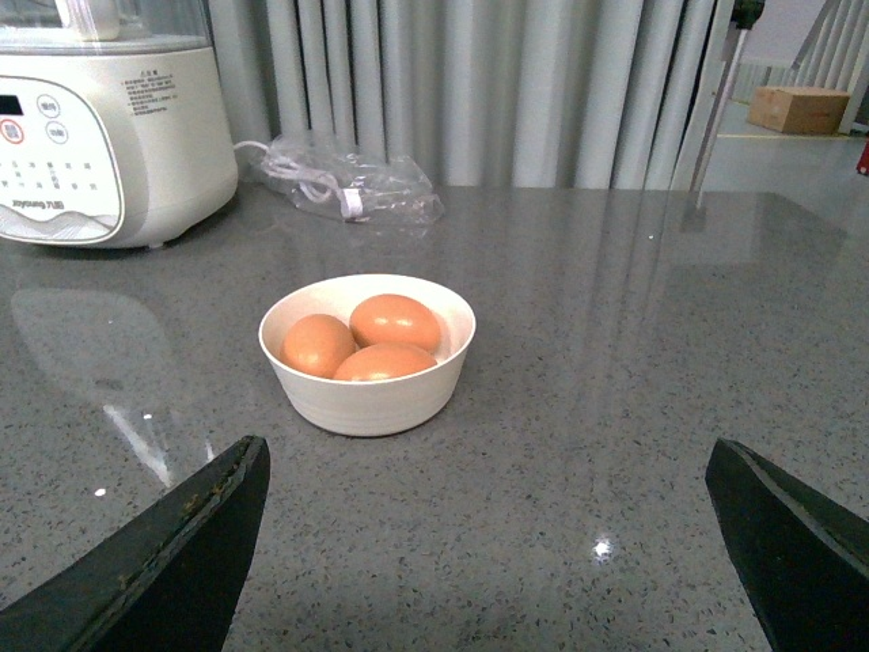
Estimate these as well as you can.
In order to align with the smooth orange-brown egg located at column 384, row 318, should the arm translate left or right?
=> left
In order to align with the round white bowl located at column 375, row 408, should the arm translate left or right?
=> left
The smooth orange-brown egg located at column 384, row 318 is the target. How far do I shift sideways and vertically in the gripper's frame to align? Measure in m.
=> 0.039 left, 0.084 down
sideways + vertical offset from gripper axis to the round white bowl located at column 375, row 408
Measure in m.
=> 0.038 left, 0.095 down
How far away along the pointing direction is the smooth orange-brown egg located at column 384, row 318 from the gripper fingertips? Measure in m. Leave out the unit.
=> 0.207
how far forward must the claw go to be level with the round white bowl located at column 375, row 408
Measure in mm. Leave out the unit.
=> 135
